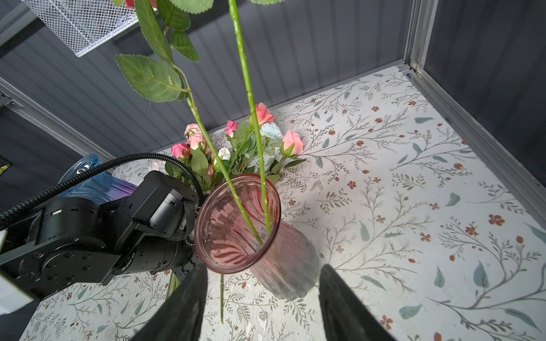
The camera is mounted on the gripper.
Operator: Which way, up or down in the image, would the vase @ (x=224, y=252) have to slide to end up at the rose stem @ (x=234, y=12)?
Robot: up
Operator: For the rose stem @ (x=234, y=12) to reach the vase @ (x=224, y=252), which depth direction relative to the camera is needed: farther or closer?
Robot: farther
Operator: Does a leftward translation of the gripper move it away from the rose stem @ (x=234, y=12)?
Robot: No
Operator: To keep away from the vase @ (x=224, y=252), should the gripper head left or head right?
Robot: right
